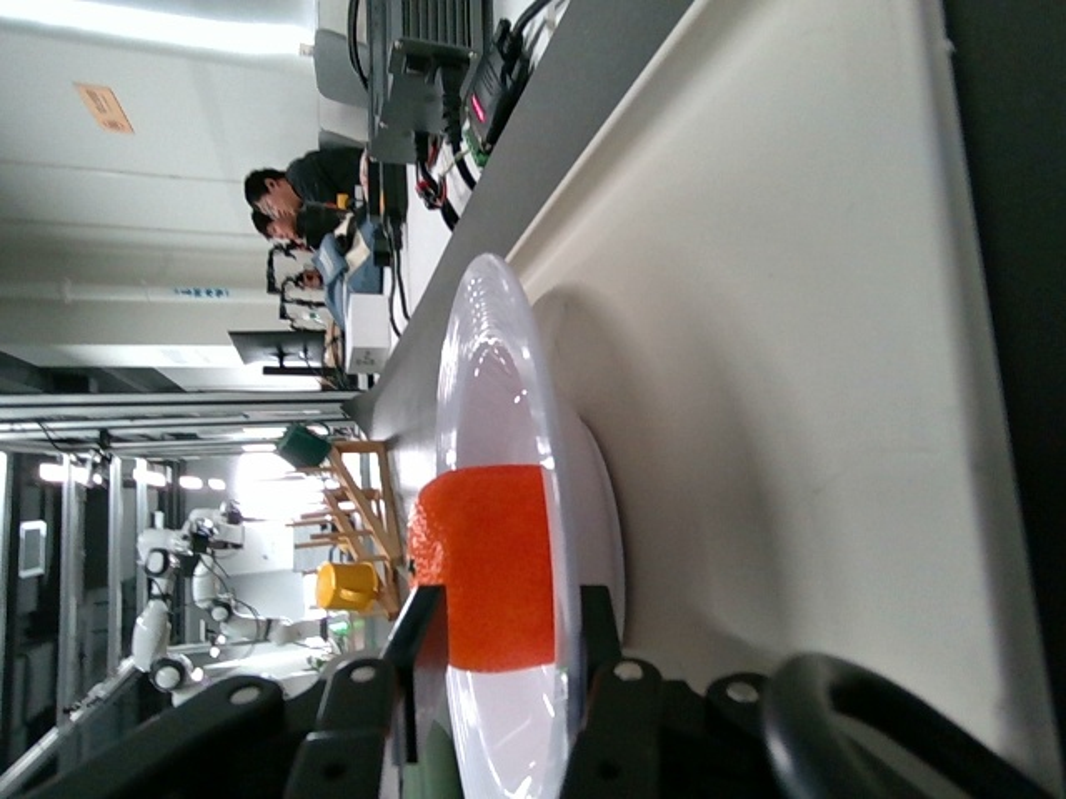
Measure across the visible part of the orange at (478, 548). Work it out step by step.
True span ≈ 6.2 cm
Edges: (472, 468), (488, 671)
Span in pixels = sqrt((488 - 472)^2 + (671 - 468)^2) = 204 px
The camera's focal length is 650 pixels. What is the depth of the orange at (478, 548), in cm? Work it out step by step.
Distance = focal length * true span / span in pixels = 650 * 6.2 / 204 = 19.8 cm
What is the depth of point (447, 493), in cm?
20.2
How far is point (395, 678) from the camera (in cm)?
12.0
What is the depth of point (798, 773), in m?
0.089
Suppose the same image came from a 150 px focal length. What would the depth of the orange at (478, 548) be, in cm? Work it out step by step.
Distance = focal length * true span / span in pixels = 150 * 6.2 / 204 = 4.6 cm
